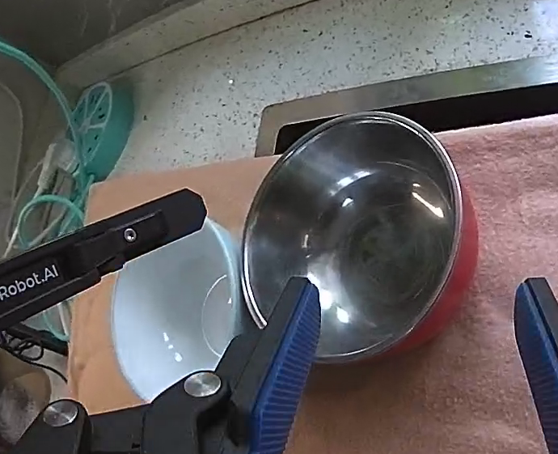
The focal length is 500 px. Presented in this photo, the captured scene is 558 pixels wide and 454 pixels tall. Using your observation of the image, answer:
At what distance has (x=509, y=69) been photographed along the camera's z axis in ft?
0.861

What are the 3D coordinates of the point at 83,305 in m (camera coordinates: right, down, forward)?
(-0.182, 0.074, 0.432)

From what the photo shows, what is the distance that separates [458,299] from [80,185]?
44.3 cm

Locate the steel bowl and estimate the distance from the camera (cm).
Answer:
(361,227), 24.3 cm

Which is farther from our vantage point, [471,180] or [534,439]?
[471,180]

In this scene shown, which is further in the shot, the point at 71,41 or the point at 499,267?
the point at 71,41

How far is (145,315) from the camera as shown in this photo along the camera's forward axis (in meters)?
0.301

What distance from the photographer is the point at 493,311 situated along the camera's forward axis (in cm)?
20.8

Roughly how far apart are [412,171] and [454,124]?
0.091 m

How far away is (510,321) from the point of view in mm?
202

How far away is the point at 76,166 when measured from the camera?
0.522m

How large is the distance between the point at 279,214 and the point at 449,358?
0.106 metres

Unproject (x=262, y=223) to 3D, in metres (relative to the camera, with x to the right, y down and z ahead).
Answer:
(-0.008, -0.001, 0.246)

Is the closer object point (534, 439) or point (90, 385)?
point (534, 439)

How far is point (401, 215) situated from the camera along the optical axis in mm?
230

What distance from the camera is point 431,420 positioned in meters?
0.215

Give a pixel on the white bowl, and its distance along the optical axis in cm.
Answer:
[169, 325], 30.0 cm

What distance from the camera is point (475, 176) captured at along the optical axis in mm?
231

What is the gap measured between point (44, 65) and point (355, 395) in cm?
60.7
